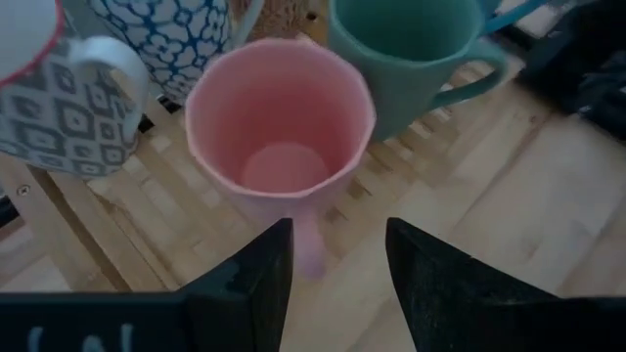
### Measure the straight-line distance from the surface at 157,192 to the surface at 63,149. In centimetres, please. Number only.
6.5

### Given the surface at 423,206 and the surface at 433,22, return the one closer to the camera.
surface at 433,22

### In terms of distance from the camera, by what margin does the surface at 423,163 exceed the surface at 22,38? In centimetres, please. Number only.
10.7

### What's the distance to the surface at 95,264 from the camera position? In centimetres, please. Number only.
21.1

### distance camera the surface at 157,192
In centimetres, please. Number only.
23.4

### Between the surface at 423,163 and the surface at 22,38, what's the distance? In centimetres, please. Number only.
25.1

